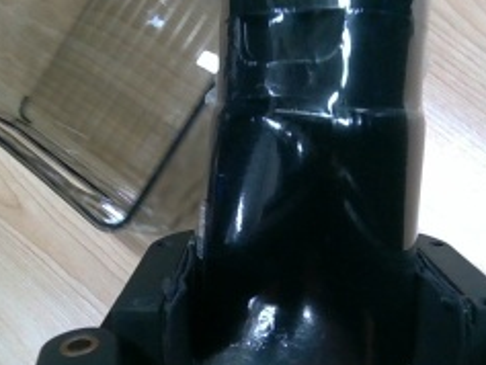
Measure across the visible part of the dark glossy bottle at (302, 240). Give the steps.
Physical size ~ 3.9 cm
Edges: (199, 232), (408, 249)
Apparent size = sqrt((408 - 199)**2 + (249 - 232)**2) = 210 px
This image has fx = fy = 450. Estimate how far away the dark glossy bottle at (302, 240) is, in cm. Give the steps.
Distance = focal length * physical size / apparent size = 450 * 3.9 / 210 = 8.4 cm
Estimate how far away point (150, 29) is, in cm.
26.1
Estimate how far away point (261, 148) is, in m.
0.077
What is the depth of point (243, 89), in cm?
7.8
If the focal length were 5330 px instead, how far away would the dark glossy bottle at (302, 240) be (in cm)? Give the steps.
Distance = focal length * physical size / apparent size = 5330 * 3.9 / 210 = 99.0 cm
